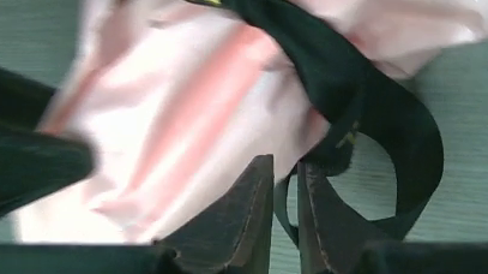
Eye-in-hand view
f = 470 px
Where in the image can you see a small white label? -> No small white label visible
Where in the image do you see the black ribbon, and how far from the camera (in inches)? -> 302,61, 6.1in
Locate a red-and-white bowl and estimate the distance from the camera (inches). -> Not in view
